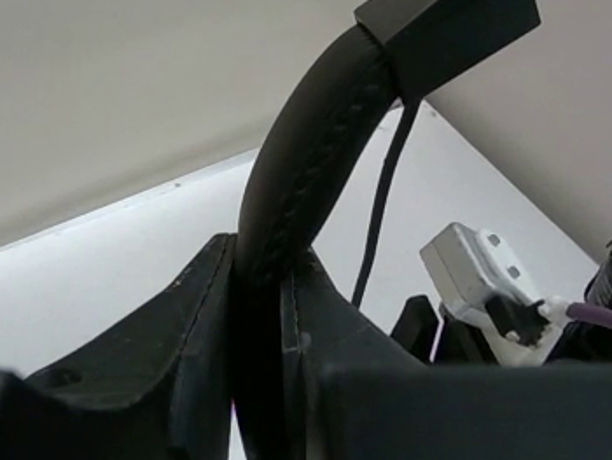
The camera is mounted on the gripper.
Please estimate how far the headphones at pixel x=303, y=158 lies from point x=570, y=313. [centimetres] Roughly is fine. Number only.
26
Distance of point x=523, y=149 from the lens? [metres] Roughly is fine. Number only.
0.98
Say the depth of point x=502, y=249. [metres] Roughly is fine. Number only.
0.33
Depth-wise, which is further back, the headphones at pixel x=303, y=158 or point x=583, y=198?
point x=583, y=198
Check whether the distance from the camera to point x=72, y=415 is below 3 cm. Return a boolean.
false
